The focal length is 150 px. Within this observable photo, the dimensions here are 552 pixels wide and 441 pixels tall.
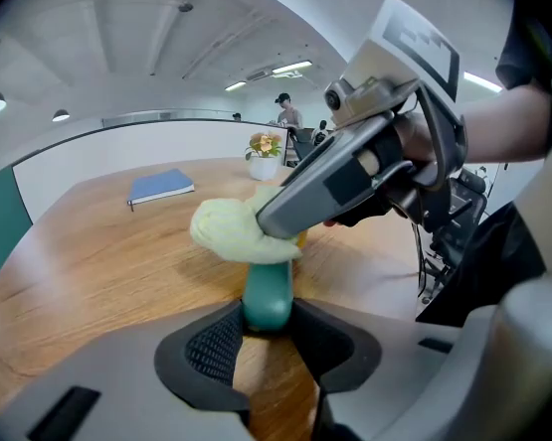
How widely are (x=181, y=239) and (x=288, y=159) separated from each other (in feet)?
5.142

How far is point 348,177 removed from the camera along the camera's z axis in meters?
0.076

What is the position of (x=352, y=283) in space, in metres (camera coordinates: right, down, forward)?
(0.083, 0.067, 0.145)

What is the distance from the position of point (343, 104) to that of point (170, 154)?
89.4cm

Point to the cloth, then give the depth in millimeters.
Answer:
[237, 230], 102 millimeters

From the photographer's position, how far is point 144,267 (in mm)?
120

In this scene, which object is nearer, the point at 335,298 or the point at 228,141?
the point at 335,298

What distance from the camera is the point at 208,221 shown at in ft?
0.330

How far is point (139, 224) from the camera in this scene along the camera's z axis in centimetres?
18.0

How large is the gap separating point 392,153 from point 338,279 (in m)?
0.128

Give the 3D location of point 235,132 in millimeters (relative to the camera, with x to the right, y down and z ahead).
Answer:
(-260, -585, 899)

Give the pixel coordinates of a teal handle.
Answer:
(268, 296)

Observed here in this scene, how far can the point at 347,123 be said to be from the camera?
0.341 feet

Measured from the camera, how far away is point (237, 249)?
102mm

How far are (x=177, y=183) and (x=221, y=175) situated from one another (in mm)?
176

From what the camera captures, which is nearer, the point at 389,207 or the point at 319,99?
the point at 389,207

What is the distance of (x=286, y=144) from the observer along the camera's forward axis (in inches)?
51.11

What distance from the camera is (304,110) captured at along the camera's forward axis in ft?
14.077

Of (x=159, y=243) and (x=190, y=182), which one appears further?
(x=190, y=182)
